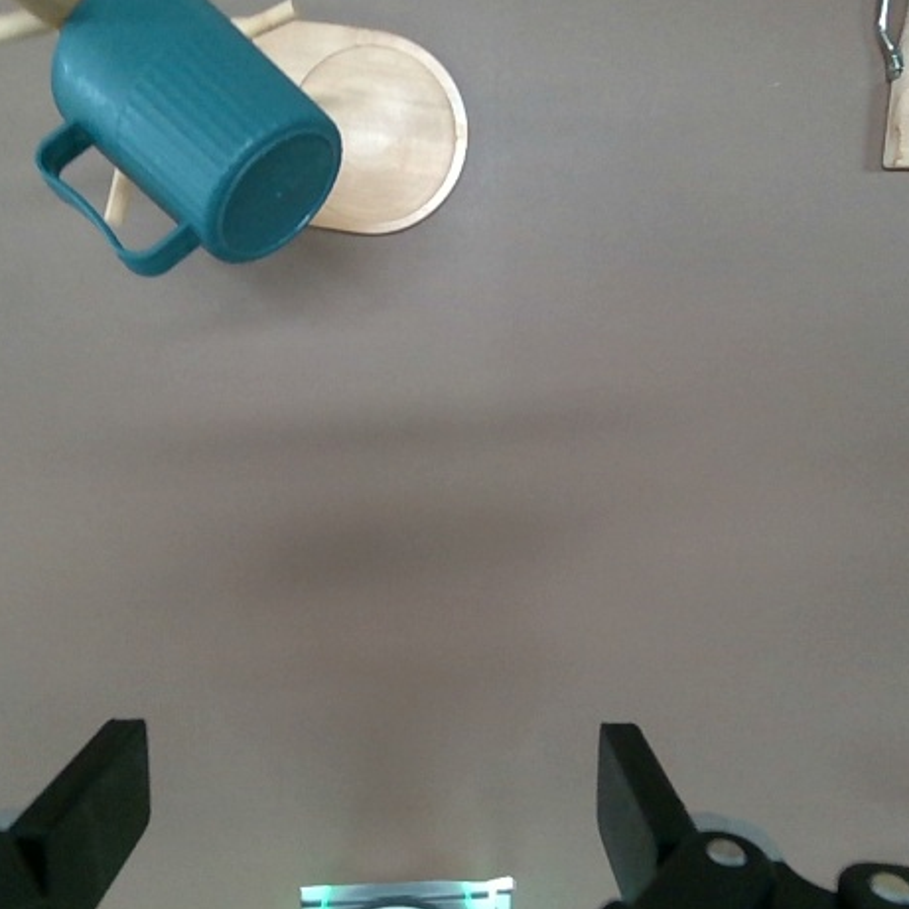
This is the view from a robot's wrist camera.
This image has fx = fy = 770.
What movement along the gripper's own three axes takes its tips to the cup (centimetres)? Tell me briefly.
Head 9.1 cm left, 18.9 cm up and 14.1 cm forward.
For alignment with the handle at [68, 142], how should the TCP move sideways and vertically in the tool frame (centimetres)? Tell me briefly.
14.2 cm left and 17.7 cm up in the gripper frame.
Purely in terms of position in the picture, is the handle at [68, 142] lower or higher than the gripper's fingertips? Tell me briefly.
In the picture, the handle at [68, 142] appears higher than the gripper's fingertips.
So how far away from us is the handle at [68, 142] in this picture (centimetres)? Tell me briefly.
32.2 cm, roughly.
